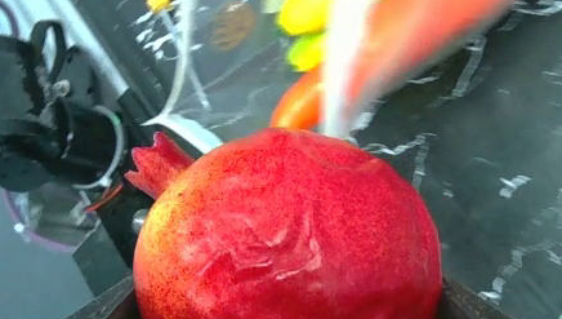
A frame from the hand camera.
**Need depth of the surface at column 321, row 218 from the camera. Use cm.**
Looks like 11.0 centimeters.

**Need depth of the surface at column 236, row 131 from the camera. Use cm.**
Looks like 40.3 centimeters.

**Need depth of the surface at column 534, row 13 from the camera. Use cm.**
Looks like 32.1 centimeters.

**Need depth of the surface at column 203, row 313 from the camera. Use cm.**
Looks like 10.8 centimeters.

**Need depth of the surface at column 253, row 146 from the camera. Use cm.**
Looks like 12.3 centimeters.

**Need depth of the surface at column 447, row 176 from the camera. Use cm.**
Looks like 32.6 centimeters.

